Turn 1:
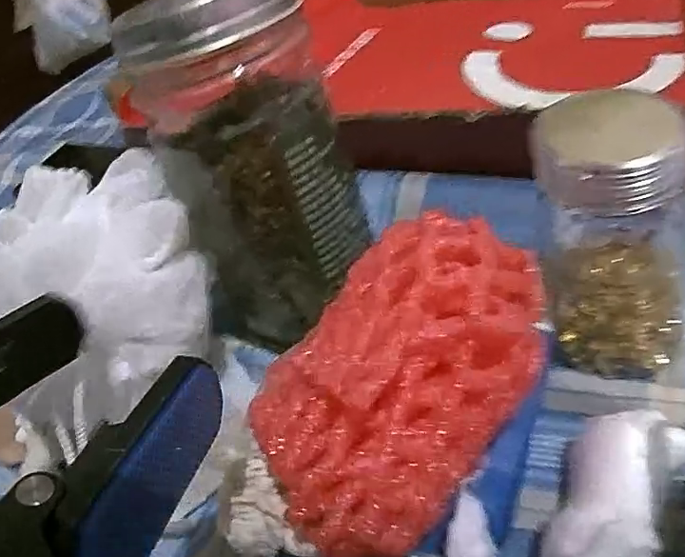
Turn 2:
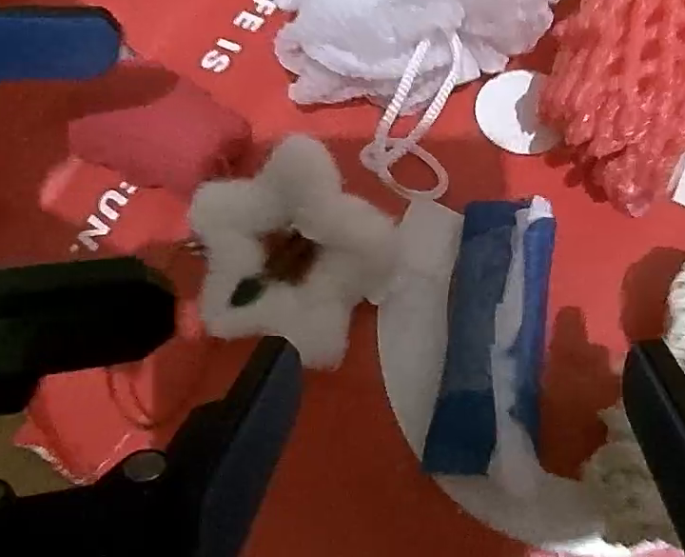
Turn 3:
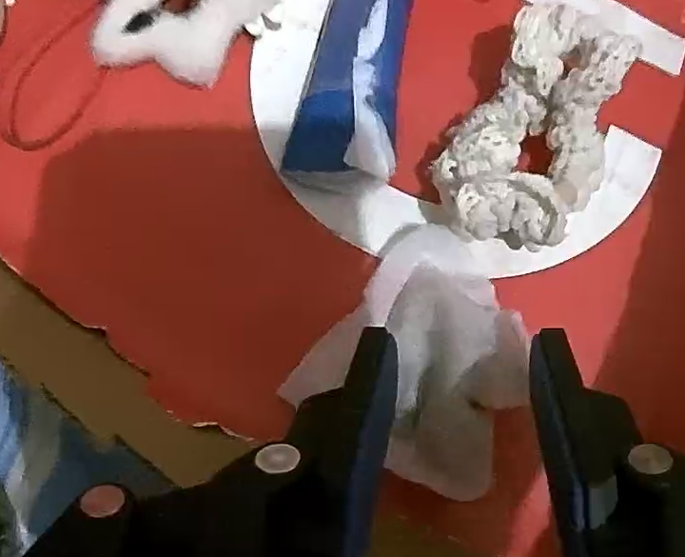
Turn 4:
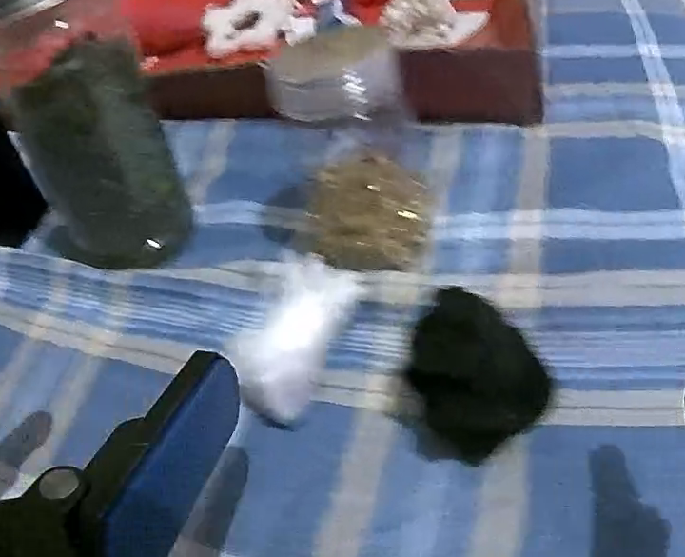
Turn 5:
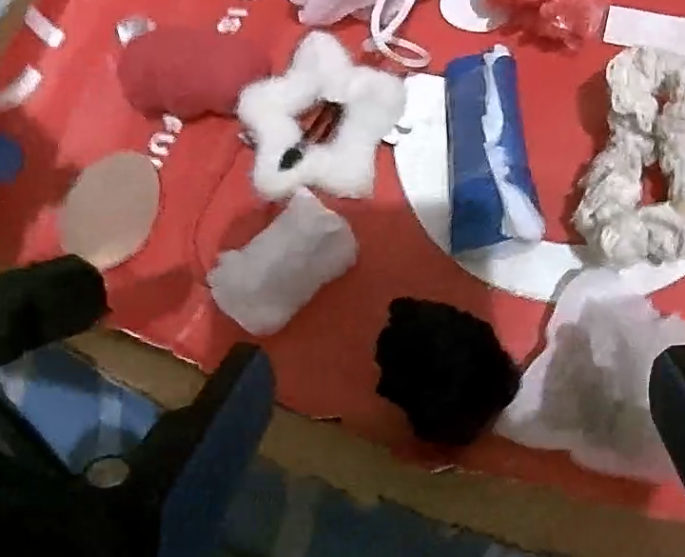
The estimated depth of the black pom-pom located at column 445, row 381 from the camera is 151 millimeters.
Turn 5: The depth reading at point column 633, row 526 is 135 millimeters.
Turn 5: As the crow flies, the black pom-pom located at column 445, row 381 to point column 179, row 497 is 89 millimeters.
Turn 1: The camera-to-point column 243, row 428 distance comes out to 191 millimeters.
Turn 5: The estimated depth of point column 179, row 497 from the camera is 78 millimeters.
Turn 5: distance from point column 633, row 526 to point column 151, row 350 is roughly 164 millimeters
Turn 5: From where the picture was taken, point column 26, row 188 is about 255 millimeters away.
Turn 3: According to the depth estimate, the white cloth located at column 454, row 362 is 136 millimeters from the camera.
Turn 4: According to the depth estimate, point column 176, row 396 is 101 millimeters from the camera.
